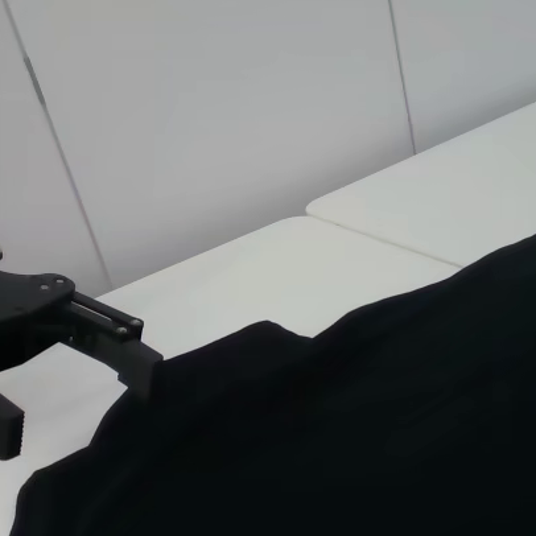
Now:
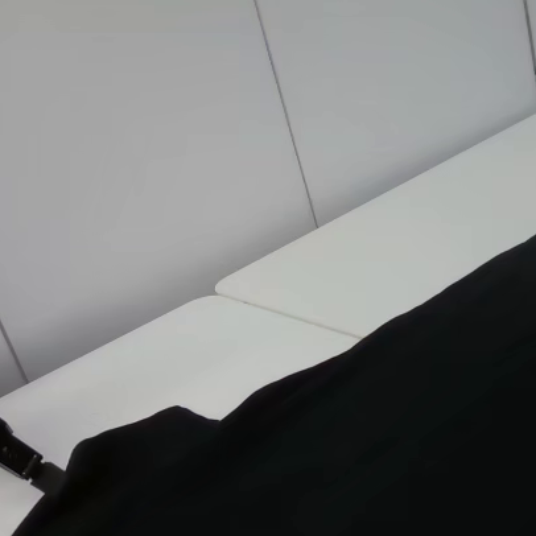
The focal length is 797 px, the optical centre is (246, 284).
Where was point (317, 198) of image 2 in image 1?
[418, 124]
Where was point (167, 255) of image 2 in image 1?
[258, 173]
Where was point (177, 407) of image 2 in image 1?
[267, 322]
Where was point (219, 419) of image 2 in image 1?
[311, 336]
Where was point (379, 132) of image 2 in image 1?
[491, 57]
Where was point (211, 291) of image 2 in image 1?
[302, 211]
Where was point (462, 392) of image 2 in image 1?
out of view
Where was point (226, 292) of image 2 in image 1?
[317, 213]
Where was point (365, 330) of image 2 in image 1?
[467, 259]
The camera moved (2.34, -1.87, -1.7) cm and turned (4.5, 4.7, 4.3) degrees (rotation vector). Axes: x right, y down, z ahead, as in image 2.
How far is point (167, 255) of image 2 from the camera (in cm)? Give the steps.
Same point in image 1: (258, 173)
Lens distortion: small
Without the rotation = (258, 173) rotated by (-4.5, -4.7, -4.3) degrees = (187, 238)
Parallax in x = 187 − 167 = 20 px
Pixels from centre = 187 − 246 = -59 px
Depth = (focal length × move right − pixels from centre × move ahead) / parallax = (797 × 2.34 − (-59) × (-1.7)) / 20 = (1864.98 − 100.3) / 20 = 1764.68 / 20 = 88.2 cm
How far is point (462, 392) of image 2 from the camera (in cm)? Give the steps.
Same point in image 1: out of view, so can't triangulate
Depth ≈ 52.2 cm
